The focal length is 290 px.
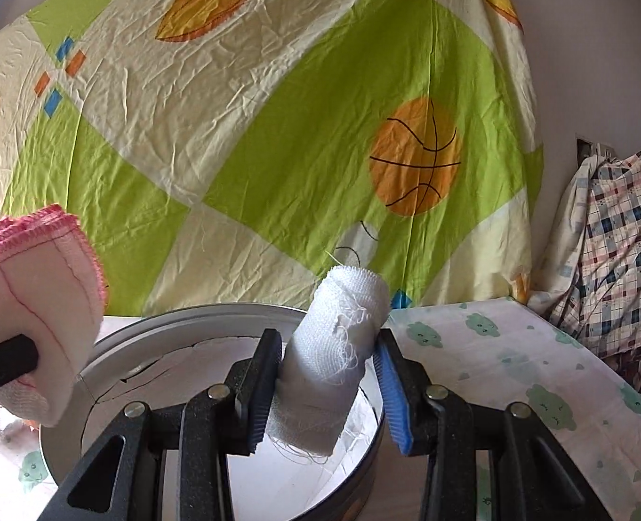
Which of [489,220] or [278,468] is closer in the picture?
[278,468]

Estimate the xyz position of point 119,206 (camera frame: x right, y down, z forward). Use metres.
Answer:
(-0.278, -0.074, 0.324)

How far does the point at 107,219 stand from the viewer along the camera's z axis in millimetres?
326

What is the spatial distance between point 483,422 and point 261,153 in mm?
350

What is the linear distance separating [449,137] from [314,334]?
35.7 cm

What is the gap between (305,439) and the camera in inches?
3.89

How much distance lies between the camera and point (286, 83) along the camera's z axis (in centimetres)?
30.3

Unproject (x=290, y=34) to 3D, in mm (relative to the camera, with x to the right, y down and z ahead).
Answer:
(-39, -288, 283)

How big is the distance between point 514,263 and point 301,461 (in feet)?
1.260

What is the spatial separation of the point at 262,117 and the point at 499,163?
32.4 cm

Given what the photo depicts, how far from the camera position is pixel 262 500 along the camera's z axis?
14.3 cm

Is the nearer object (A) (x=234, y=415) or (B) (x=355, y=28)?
(A) (x=234, y=415)

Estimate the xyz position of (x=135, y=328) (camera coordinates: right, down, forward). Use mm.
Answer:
(-194, 71, 253)

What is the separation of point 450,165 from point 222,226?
12.68 inches

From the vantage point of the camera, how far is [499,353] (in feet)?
0.919

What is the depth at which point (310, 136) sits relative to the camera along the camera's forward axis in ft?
1.132

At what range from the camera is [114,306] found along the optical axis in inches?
15.33

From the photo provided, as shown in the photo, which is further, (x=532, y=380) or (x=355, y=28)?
(x=355, y=28)

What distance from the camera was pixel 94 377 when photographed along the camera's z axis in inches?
7.90

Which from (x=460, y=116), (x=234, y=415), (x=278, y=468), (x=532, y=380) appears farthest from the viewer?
(x=460, y=116)

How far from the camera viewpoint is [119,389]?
0.739 feet

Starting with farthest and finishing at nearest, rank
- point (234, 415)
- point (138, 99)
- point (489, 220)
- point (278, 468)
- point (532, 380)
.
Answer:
point (489, 220)
point (138, 99)
point (532, 380)
point (278, 468)
point (234, 415)

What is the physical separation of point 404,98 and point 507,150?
164mm
